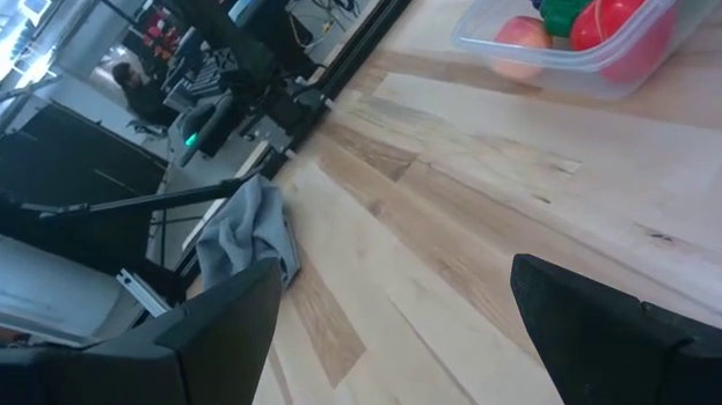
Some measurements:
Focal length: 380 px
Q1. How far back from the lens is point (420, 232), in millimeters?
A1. 347 millimeters

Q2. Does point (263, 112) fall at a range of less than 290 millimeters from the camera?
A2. no

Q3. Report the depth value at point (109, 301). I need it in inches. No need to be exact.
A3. 151 inches

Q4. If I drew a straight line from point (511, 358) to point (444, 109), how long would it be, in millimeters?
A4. 273 millimeters

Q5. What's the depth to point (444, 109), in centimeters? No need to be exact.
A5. 42 centimeters

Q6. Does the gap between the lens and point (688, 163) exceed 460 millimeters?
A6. no

